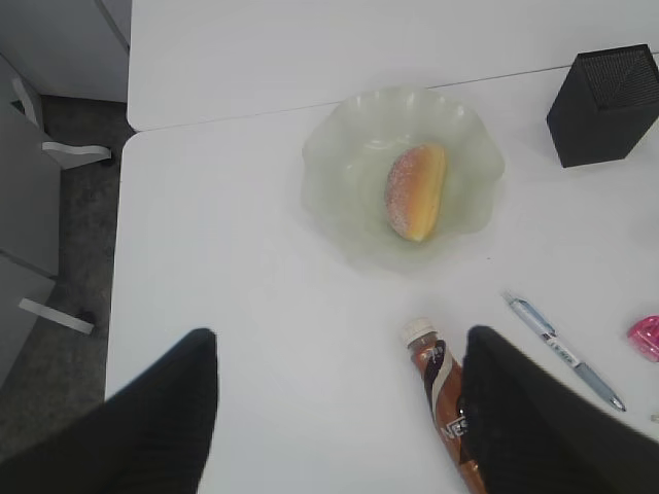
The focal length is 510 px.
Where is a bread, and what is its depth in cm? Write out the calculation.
Location: (413, 195)
Edge pixels: (405, 238), (422, 145)
Size in pixels = sqrt((422 - 405)^2 + (238 - 145)^2) = 95 px
Physical size: about 10.7 cm
Distance from the camera = focal length * physical size / size in pixels = 510 * 10.7 / 95 = 57.4 cm
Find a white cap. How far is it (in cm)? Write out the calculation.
Location: (419, 326)
Edge pixels: (401, 337), (431, 322)
Size in pixels = sqrt((431 - 401)^2 + (337 - 322)^2) = 34 px
Physical size: about 3.3 cm
Distance from the camera = focal length * physical size / size in pixels = 510 * 3.3 / 34 = 49.5 cm
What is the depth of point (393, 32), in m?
0.699
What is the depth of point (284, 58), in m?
0.702
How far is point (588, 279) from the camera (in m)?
0.537
